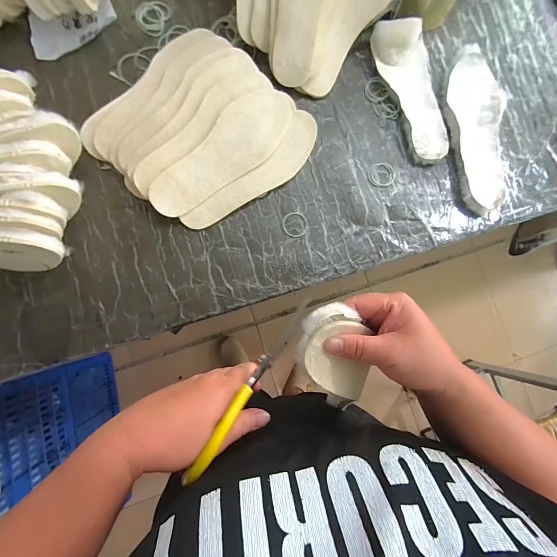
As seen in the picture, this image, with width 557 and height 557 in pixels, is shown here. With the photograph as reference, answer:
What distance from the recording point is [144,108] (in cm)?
50.3

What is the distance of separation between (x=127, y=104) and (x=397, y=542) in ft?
2.041

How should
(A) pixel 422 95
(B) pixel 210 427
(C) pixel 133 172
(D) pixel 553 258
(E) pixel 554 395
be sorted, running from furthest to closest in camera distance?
(D) pixel 553 258 → (E) pixel 554 395 → (A) pixel 422 95 → (C) pixel 133 172 → (B) pixel 210 427

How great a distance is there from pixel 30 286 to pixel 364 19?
682 mm

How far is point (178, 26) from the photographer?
556mm

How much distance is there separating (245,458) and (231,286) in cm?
29.6

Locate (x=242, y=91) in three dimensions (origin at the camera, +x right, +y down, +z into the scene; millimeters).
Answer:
(-57, -297, 512)

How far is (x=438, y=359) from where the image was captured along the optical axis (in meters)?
0.241

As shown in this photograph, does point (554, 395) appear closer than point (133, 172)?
No

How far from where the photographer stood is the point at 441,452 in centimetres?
23.4

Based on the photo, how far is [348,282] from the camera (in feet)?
4.207

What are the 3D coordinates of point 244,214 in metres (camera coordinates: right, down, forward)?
(-0.054, -0.105, 0.519)

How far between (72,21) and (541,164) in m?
0.845

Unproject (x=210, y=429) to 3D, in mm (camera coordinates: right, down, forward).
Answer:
(-54, 122, 244)

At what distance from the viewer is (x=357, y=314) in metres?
0.262

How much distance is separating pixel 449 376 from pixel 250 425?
0.174m

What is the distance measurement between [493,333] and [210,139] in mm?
1387

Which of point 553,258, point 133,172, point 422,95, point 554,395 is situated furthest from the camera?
point 553,258

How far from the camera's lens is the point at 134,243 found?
0.505 metres

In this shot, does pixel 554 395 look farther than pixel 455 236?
Yes

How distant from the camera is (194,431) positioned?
0.782 ft

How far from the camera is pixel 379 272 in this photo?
129.9 cm

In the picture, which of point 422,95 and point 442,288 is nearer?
point 422,95
